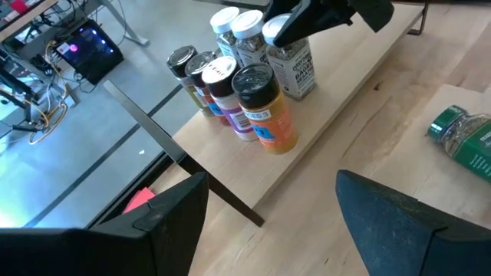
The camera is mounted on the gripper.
If a spotlight sweeping sideways lit the black lid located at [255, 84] first and then the green-labelled jar located at [459, 129], which way was it moving, left or right?
right
If you were moving the green-labelled jar located at [459, 129] instead, would you move it right or left, as the camera sees it, to put it dead centre?
left
Taking image rows numbered from the top, is the row of the white-lidded spice jar located at [220, 20] minus the row of the black lid positive or negative?
negative
